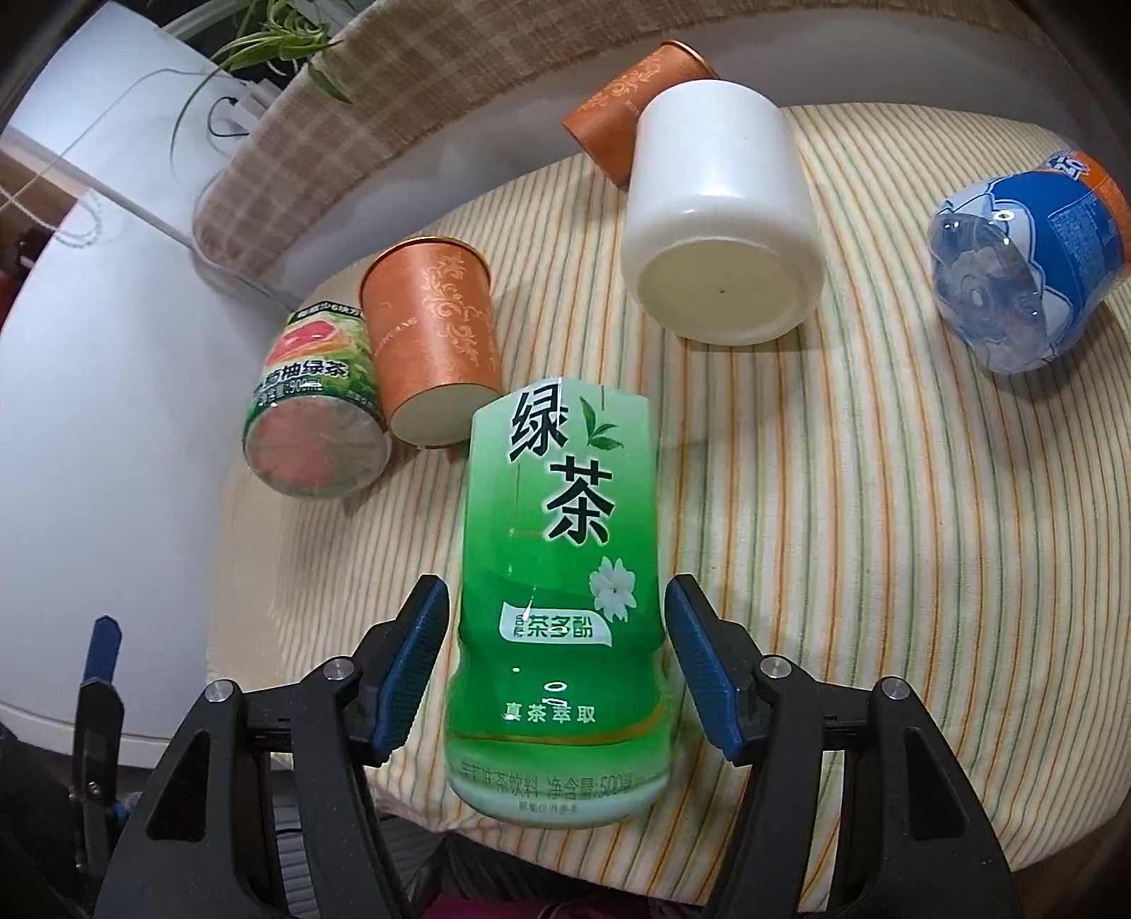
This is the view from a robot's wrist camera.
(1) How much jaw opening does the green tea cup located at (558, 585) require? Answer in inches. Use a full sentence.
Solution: The breadth of the green tea cup located at (558, 585) is about 2.1 inches.
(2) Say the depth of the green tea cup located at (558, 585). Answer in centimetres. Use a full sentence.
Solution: Seen from the camera, the green tea cup located at (558, 585) lies at a depth of 9.9 centimetres.
